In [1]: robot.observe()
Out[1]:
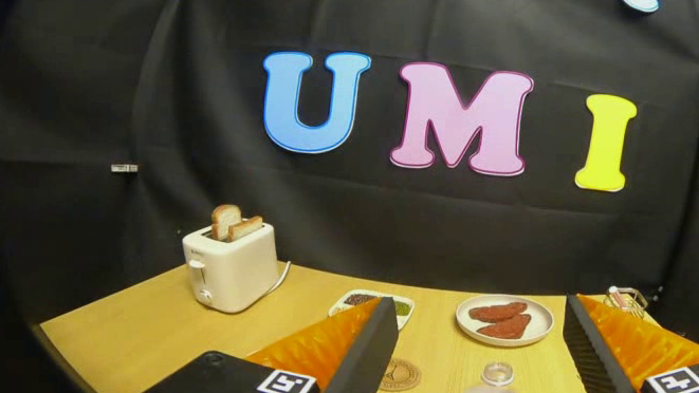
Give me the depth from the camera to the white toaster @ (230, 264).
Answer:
Approx. 24.8 inches
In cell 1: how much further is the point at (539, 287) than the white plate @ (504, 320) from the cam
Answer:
Approx. 8.3 inches
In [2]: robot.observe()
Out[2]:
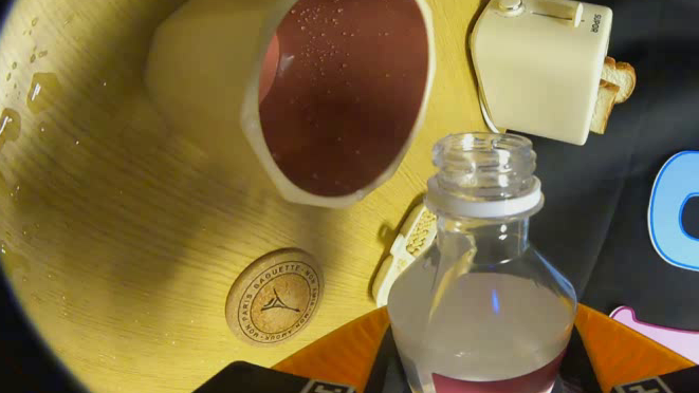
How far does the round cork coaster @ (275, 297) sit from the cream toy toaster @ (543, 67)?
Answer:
Approx. 13.9 inches
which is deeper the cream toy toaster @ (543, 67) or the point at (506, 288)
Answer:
The cream toy toaster @ (543, 67)
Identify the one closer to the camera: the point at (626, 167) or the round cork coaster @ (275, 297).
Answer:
The round cork coaster @ (275, 297)
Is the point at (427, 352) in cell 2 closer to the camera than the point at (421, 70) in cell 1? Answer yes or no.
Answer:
Yes
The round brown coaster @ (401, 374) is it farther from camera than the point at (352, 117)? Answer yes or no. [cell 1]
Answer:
No
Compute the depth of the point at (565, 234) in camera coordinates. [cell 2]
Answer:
Approx. 20.8 inches
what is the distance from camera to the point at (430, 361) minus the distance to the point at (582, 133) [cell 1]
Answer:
Approx. -8.5 inches
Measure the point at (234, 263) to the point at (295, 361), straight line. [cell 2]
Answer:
Approx. 4.5 inches
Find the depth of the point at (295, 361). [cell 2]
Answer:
Approx. 4.2 inches
